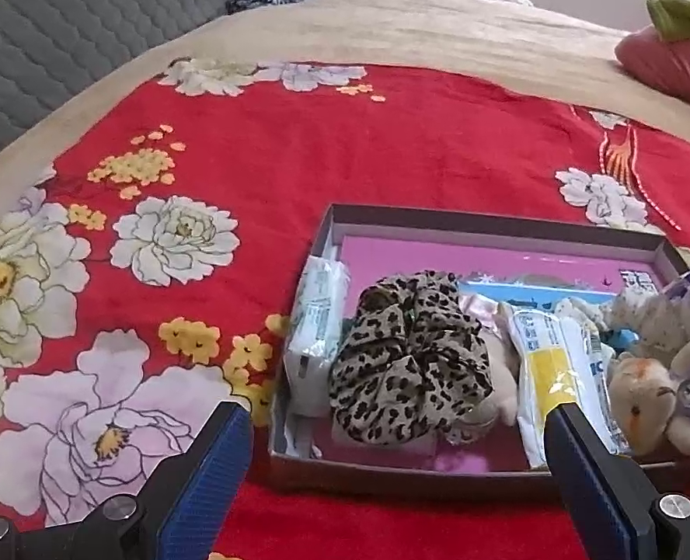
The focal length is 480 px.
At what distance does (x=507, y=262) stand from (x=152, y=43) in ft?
2.778

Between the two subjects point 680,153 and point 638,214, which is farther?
point 680,153

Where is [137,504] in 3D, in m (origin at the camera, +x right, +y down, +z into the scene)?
(-0.040, 0.041, 0.076)

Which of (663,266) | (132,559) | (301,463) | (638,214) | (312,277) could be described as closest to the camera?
(132,559)

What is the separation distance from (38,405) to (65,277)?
10.8cm

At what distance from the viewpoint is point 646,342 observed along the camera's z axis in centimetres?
26.6

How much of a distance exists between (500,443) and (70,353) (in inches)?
10.85

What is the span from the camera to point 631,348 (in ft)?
0.889

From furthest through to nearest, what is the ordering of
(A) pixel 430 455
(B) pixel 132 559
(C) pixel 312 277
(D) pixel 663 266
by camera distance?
1. (D) pixel 663 266
2. (C) pixel 312 277
3. (A) pixel 430 455
4. (B) pixel 132 559

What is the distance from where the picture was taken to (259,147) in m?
0.481

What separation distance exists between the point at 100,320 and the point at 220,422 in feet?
0.790

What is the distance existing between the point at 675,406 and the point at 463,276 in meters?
0.189

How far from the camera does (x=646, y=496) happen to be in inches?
2.80

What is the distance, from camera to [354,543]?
0.669 ft

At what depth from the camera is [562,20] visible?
1320mm

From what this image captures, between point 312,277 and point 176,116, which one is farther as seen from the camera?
point 176,116

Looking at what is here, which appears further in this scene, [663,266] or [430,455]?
[663,266]

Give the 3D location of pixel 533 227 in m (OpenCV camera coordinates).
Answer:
(0.156, -0.044, 0.376)

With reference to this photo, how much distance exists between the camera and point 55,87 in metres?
0.591

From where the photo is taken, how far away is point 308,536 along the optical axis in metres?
0.205

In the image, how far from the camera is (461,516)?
0.215 m

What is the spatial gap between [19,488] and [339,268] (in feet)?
0.753

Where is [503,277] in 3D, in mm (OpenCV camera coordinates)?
(123, -2, 360)
